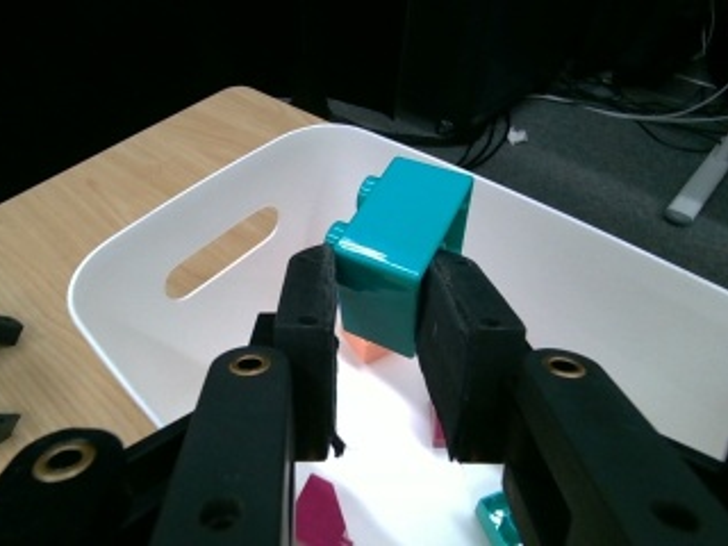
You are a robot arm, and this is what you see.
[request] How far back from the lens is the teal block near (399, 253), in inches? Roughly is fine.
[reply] about 4 inches
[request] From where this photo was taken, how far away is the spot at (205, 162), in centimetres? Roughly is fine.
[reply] about 51 centimetres
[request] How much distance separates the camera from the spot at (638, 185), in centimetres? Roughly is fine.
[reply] about 155 centimetres
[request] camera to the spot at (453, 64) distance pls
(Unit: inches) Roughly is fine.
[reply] about 59 inches
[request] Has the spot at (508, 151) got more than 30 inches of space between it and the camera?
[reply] yes
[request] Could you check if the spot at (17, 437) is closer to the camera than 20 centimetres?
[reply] no
